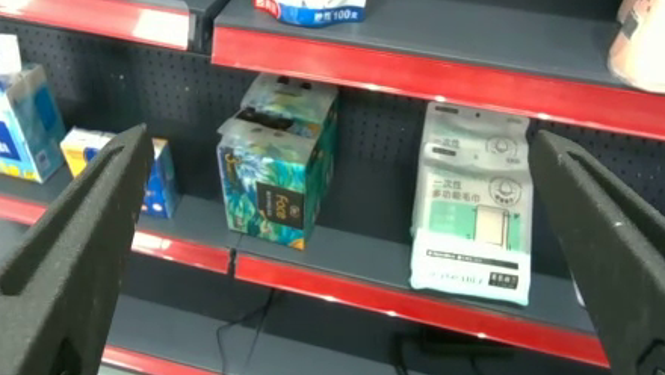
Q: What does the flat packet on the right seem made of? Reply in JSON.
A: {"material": "plastic"}
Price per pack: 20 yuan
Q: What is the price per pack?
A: The price per pack is 20 yuan.
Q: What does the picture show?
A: Dark store-style shelves with red front edges hold a few boxes and packets, seen between two dark gripper fingers.
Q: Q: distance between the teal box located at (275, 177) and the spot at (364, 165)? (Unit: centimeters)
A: 28.4 cm
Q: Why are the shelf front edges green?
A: They aren't green; the shelf front edges are red.
